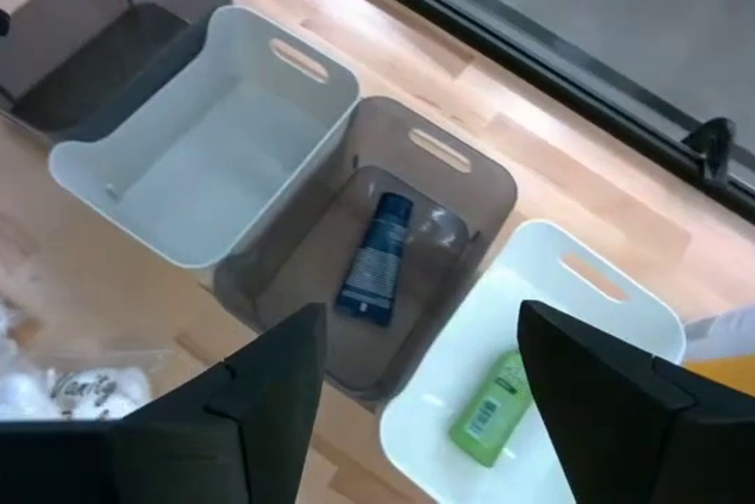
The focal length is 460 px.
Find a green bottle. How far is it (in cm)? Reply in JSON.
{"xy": [494, 406], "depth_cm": 32.3}
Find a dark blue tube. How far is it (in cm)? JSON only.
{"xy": [375, 259], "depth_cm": 36.2}
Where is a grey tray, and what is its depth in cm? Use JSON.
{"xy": [469, 175], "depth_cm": 36.2}
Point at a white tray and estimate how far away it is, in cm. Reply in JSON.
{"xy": [601, 287], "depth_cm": 34.1}
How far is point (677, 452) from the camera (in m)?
0.062
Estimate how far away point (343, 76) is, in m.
0.357
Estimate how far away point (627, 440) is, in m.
0.073
